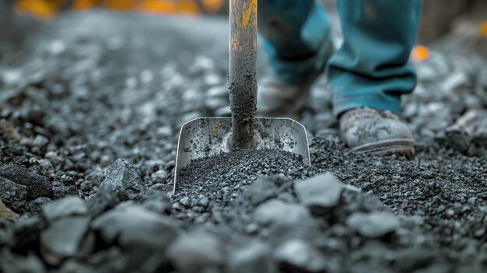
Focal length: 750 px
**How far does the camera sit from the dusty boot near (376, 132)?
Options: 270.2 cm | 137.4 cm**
137.4 cm

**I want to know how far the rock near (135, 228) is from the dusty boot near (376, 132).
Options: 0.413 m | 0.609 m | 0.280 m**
0.609 m

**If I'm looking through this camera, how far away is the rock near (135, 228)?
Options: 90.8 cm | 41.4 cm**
90.8 cm

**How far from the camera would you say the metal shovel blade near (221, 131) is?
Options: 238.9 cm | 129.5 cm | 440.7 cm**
129.5 cm

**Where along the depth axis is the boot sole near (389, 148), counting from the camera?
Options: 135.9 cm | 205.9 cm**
135.9 cm

